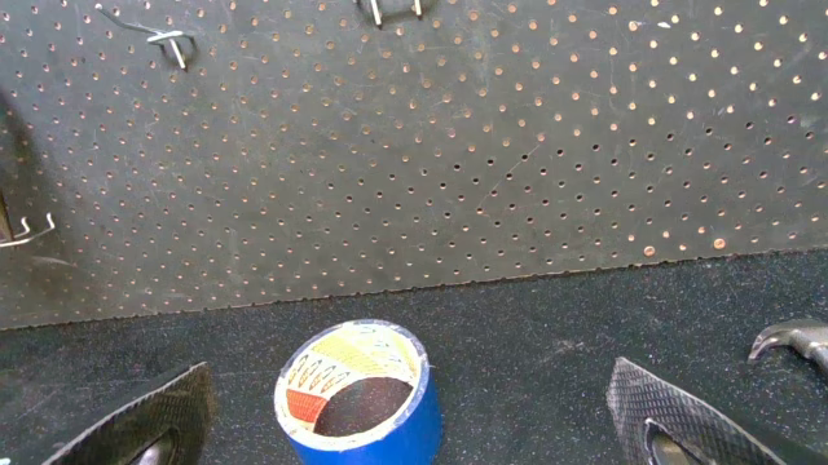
the blue tape roll at (401, 441) depth: 8.3 inches
the hammer at (797, 333) depth: 9.6 inches
the hammer at (797, 333) L/R of the jaws: right
the blue tape roll at (401, 441) in-plane gripper correction: left: 0.3 inches / down: 4.6 inches
